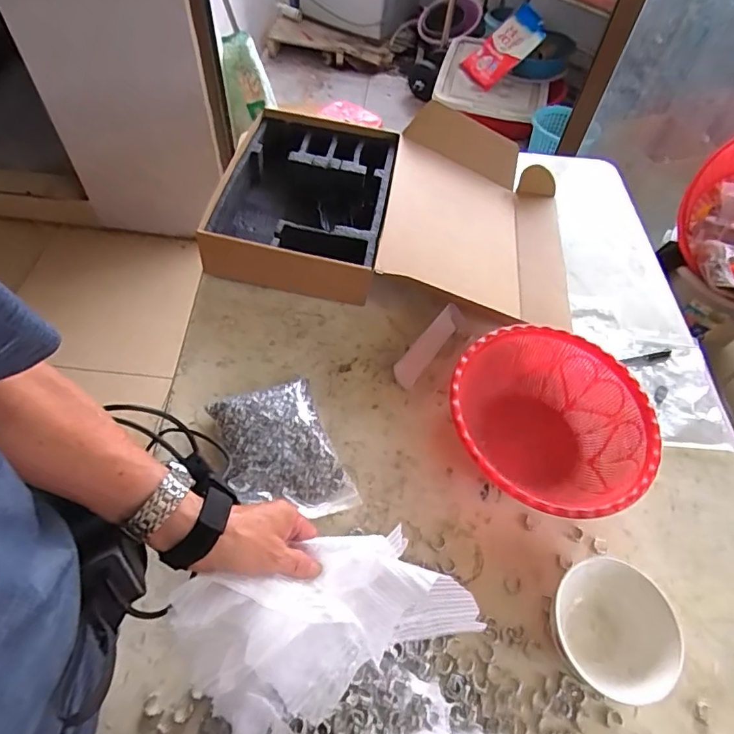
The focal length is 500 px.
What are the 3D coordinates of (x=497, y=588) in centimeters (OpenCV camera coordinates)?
(14.9, 25.1, 57.7)

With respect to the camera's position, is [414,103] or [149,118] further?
[414,103]

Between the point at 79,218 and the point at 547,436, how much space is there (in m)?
1.730

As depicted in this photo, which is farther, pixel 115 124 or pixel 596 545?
pixel 115 124

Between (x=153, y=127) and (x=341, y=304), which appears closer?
(x=341, y=304)

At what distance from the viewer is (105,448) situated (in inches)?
15.08

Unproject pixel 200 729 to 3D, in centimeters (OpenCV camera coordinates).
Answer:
(-15.4, 33.5, 48.5)

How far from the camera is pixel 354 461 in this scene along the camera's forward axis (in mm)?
642

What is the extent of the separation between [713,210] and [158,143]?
1.692 metres

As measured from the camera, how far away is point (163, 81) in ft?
4.472

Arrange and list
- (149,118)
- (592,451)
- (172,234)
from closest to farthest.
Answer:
(592,451)
(149,118)
(172,234)

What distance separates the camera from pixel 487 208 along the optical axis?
87.8cm

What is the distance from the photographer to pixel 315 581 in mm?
462

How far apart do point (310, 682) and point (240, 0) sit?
283.1 cm

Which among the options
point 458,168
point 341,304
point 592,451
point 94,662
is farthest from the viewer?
point 458,168

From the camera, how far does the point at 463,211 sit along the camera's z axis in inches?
33.49

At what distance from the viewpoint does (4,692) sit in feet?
0.900

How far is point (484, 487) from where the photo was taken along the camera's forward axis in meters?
0.635

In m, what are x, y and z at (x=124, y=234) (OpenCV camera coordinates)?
(-0.856, -0.469, 1.767)

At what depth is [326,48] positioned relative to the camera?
7.311ft

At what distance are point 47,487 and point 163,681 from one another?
251 mm

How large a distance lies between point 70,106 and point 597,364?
1576 millimetres

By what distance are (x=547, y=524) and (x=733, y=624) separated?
230 mm
